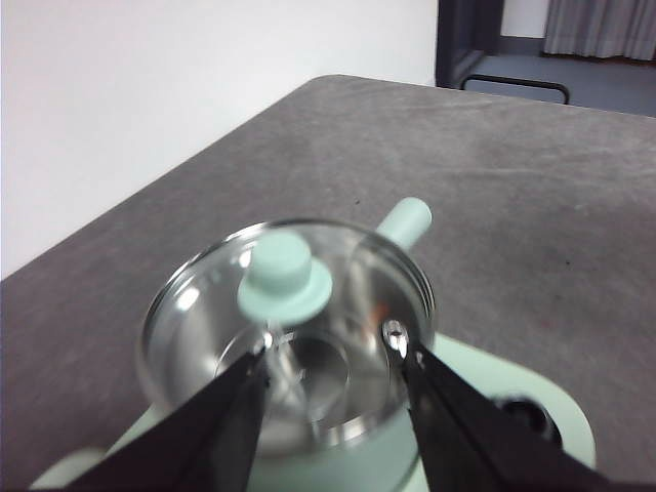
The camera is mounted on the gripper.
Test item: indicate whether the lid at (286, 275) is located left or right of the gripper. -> left
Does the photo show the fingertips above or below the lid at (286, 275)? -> below
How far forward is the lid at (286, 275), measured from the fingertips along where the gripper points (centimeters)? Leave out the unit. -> 10.1
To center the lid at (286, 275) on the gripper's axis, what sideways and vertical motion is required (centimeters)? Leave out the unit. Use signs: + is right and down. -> [-2.5, 2.1]
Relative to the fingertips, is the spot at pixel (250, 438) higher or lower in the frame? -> lower
